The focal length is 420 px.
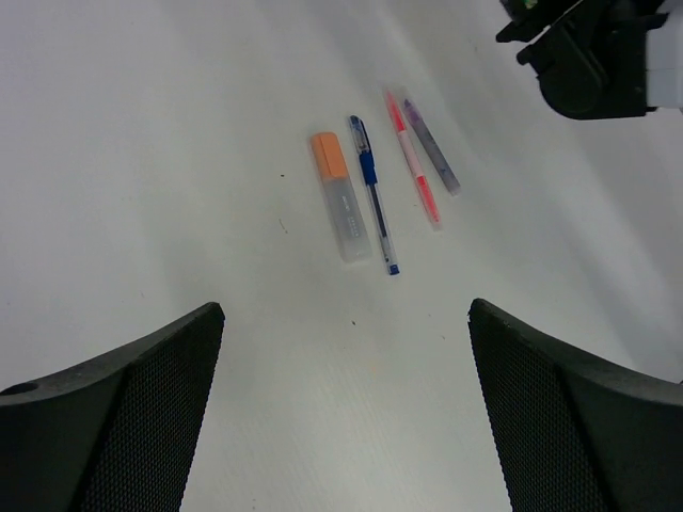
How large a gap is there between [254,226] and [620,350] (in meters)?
0.382

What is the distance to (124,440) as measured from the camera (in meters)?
0.085

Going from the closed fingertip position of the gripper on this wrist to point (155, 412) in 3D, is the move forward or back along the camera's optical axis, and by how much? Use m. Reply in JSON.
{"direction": "back", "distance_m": 0.051}

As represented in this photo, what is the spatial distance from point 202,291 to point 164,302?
0.027m

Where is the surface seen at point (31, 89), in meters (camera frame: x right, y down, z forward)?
(-0.238, -0.127, 0.311)

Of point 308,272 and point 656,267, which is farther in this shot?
point 656,267

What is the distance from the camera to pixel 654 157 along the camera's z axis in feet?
1.704

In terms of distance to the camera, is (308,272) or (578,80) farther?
(308,272)

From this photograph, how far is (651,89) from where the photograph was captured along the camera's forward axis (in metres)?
0.249

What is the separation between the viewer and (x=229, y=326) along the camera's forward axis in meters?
0.312

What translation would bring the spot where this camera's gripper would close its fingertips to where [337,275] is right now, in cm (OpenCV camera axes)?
(-0.6, -0.4, 19.9)

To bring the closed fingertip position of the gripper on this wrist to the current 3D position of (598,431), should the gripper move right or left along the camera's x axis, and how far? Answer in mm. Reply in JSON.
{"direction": "right", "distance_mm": 44}

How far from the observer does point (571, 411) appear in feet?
0.260

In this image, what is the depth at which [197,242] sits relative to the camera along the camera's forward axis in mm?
320

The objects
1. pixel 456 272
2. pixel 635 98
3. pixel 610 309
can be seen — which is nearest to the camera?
pixel 635 98

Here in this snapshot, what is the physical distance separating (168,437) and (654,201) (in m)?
0.583

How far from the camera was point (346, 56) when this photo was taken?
410 millimetres

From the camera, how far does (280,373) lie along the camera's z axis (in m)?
0.314

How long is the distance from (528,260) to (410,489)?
9.39 inches

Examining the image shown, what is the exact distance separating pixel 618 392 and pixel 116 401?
0.304 feet

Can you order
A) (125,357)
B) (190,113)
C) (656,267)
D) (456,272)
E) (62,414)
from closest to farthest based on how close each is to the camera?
(62,414) < (125,357) < (190,113) < (456,272) < (656,267)

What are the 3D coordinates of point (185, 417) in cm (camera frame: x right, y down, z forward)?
(-4.5, 4.4, 11.5)

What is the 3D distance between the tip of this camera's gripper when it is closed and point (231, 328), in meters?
0.187

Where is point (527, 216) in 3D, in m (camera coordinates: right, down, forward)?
(0.185, -0.043, 0.429)

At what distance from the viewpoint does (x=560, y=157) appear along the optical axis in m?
0.466

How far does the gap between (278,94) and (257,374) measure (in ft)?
0.797

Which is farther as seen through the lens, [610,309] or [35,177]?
[610,309]
